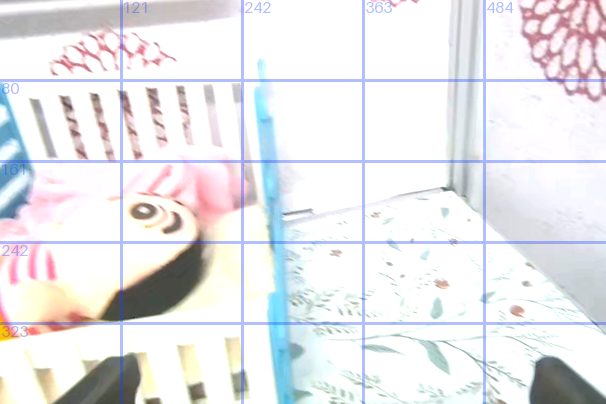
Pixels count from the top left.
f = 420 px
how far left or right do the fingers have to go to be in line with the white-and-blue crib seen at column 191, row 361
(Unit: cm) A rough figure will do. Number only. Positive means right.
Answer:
-10
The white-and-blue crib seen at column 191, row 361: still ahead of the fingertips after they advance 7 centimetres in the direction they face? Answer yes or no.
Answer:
yes
